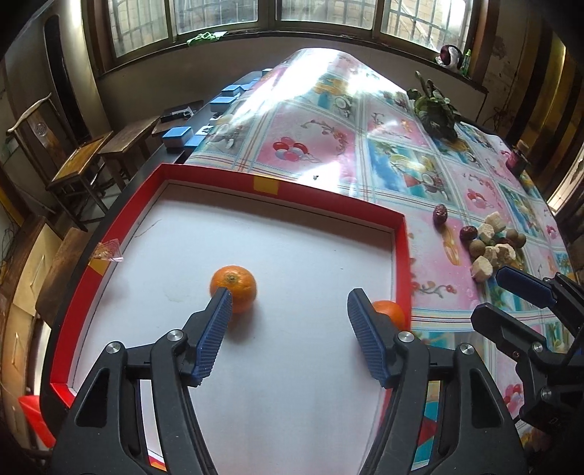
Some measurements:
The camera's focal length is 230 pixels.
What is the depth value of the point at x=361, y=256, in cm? Close to 19 centimetres.
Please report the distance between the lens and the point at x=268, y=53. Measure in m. 0.91 metres or so.
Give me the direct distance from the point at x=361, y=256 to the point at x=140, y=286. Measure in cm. Looks like 20 centimetres.
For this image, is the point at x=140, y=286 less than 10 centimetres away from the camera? no
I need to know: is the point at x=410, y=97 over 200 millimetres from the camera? yes
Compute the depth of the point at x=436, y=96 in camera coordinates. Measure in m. Roughly 0.33 metres.
